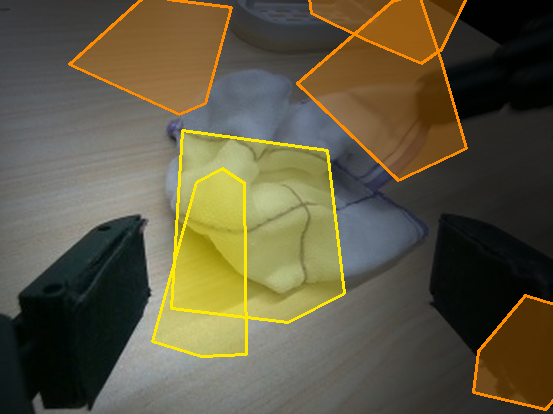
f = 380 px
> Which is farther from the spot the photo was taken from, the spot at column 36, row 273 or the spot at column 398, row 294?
spot at column 398, row 294
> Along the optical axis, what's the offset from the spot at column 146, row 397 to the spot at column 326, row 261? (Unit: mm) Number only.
51
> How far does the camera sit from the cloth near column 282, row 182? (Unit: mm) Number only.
170
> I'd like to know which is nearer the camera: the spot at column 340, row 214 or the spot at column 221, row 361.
spot at column 221, row 361
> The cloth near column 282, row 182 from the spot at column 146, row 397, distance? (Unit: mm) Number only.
100
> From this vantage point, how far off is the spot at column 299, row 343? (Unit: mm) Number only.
156
